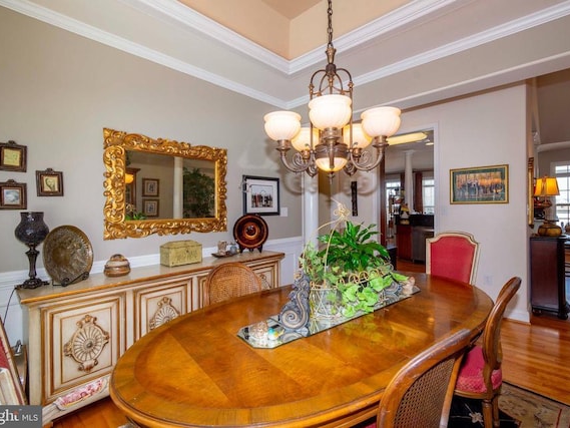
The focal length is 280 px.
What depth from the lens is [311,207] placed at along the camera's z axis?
3.77 m

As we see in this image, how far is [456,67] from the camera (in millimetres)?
2383

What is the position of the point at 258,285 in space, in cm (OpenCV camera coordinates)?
(-17, 48, 194)

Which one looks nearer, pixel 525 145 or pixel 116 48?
pixel 116 48

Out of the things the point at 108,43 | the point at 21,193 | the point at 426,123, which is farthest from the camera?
the point at 426,123

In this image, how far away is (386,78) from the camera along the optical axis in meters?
2.79

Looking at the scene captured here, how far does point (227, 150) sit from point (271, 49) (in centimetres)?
108

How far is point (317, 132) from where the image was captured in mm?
2179

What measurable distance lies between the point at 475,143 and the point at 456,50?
157 cm

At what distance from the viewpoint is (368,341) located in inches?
45.6

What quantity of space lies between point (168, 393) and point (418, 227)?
20.8ft

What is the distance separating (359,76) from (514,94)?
190cm

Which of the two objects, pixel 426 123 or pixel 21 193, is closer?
pixel 21 193

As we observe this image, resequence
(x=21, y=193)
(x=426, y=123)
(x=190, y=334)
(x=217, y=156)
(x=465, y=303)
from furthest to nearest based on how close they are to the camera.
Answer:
1. (x=426, y=123)
2. (x=217, y=156)
3. (x=21, y=193)
4. (x=465, y=303)
5. (x=190, y=334)

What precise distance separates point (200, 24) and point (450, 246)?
269cm

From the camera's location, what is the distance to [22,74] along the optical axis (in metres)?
1.93

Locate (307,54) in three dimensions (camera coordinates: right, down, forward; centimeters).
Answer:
(21, -150, 268)

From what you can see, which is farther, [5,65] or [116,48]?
[116,48]

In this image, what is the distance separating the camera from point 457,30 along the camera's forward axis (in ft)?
7.10

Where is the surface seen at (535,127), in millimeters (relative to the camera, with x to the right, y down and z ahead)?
(4328, -1486, 4781)

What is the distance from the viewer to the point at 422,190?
11.1 m

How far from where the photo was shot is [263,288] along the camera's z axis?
6.91 ft

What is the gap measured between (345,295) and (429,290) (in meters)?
0.78
